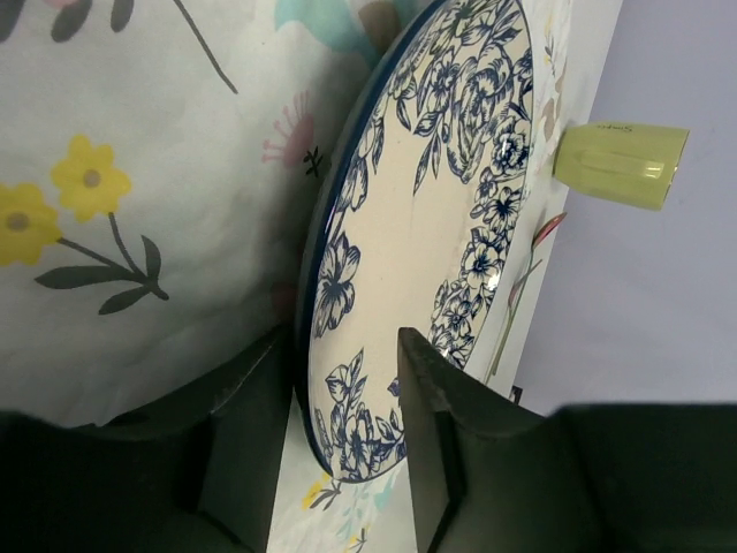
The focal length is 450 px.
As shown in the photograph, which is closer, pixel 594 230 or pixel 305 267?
pixel 305 267

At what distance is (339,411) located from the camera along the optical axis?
18.2 centimetres

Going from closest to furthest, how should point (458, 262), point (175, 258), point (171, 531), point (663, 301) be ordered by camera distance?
point (171, 531)
point (175, 258)
point (458, 262)
point (663, 301)

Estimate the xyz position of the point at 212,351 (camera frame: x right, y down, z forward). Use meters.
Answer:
(-0.041, 0.019, 0.122)

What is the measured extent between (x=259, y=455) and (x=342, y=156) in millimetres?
73

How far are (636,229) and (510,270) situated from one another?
0.339 m

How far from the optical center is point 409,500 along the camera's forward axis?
0.370 m

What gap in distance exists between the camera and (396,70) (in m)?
0.121

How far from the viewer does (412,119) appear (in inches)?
6.64

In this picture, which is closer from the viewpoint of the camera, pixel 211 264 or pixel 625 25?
pixel 211 264

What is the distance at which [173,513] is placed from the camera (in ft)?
0.200

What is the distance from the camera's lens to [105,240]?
0.287 feet

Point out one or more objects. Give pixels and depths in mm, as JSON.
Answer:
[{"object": "yellow cup", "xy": [620, 165], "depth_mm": 439}]

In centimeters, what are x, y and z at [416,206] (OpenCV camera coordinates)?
(2.3, -3.3, 19.4)

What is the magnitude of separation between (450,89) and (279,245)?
0.360 ft

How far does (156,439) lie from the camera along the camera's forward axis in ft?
0.170

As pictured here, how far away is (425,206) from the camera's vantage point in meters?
0.203

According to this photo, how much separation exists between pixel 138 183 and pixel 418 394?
72 mm
